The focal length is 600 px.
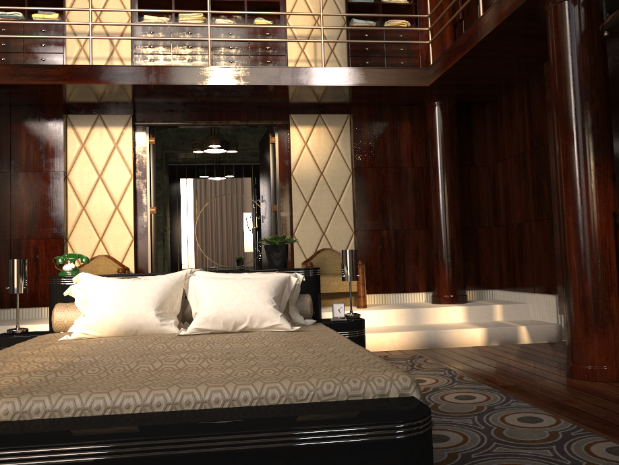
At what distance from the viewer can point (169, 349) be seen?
2.23m

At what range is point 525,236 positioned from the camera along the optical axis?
17.3 ft

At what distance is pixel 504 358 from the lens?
13.5 feet

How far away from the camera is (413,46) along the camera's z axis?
6.10 metres

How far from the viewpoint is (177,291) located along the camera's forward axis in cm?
280

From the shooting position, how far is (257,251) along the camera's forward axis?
761cm

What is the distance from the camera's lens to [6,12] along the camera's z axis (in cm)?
563

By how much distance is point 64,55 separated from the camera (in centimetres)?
561

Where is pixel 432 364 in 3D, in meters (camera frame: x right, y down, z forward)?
(0.80, 0.86, 3.91)

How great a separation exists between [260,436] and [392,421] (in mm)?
297

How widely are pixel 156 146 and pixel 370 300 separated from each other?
3293 mm

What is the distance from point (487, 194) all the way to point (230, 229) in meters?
3.21

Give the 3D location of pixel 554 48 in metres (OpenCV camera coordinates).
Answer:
(1.41, -1.06, 3.47)

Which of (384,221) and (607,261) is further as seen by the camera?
(384,221)

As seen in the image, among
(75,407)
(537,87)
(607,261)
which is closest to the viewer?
(75,407)

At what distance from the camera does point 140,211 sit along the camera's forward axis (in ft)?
18.7

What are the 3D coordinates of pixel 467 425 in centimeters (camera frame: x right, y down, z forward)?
(65, 79, 247)

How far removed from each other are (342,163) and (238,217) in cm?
219

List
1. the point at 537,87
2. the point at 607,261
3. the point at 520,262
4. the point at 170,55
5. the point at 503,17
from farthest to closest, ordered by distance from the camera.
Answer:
1. the point at 170,55
2. the point at 520,262
3. the point at 537,87
4. the point at 503,17
5. the point at 607,261

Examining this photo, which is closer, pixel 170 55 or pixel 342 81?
pixel 342 81

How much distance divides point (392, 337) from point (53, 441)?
11.7 ft

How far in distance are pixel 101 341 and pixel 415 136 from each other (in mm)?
4151

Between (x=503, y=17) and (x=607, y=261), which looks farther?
(x=503, y=17)
